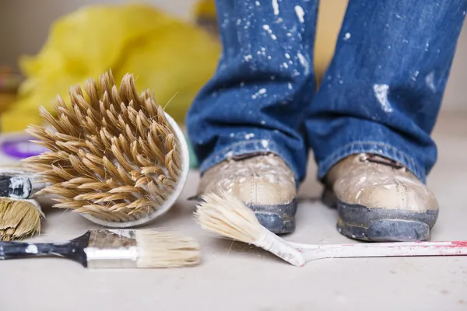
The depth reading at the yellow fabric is 158.7cm.
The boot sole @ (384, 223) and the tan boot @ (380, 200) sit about 2.6cm from each other.
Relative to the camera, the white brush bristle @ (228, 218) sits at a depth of 76.7cm.
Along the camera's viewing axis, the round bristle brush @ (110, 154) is 83.7cm out.
